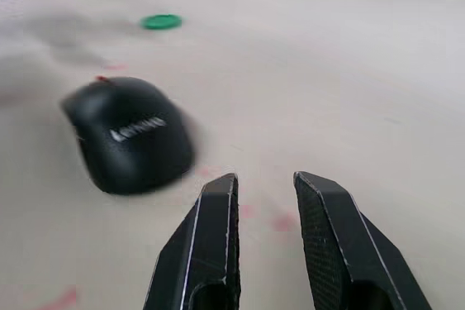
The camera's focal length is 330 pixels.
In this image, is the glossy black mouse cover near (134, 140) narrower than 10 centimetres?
Yes.
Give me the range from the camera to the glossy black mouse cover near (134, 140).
0.171 metres.
